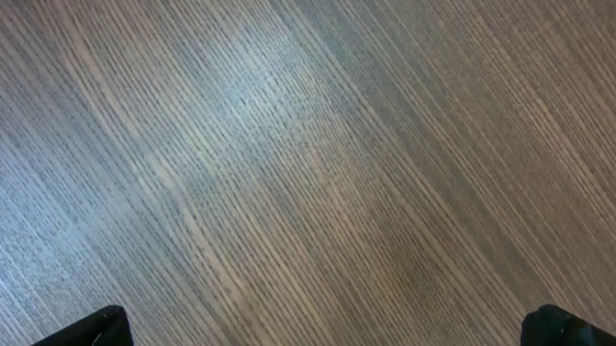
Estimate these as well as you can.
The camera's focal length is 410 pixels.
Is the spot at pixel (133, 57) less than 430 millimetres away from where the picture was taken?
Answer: yes
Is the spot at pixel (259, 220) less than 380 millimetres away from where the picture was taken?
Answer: yes
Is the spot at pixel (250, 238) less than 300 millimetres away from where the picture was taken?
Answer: yes
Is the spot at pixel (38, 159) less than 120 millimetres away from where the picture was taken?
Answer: no
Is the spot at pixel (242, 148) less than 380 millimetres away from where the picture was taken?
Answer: yes
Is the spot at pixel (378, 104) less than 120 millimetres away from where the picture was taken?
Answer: no
